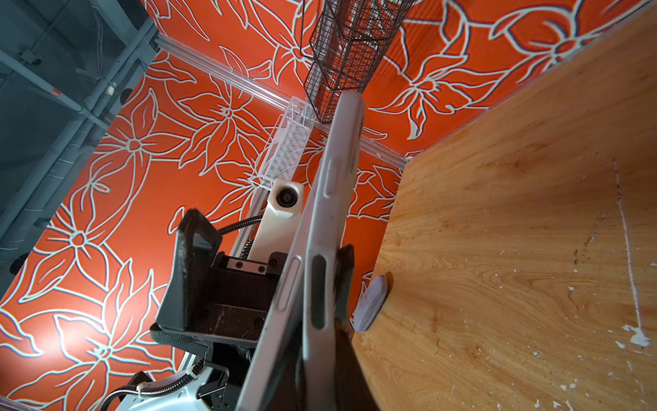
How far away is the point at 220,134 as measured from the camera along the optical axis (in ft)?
2.548

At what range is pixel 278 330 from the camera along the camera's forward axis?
0.248ft

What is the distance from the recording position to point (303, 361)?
6.9cm

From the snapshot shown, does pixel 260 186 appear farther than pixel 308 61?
Yes

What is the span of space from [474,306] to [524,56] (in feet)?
1.364

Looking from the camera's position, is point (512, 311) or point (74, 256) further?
point (74, 256)

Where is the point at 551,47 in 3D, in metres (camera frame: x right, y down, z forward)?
(0.383, -0.236, 0.382)

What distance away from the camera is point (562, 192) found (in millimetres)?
290

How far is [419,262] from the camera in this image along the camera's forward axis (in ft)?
1.706

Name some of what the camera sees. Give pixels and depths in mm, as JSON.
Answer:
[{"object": "phone case", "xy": [338, 178], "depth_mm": 88}]

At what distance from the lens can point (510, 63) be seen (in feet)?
1.410

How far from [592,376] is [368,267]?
1.932 ft

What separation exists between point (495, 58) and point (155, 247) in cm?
94.3

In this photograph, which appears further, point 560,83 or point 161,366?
point 161,366

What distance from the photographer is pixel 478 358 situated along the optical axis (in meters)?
0.310

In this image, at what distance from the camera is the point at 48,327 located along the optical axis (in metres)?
0.611

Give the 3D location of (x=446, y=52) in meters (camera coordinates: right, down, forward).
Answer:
(0.252, -0.274, 0.460)

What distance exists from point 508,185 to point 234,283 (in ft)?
1.398
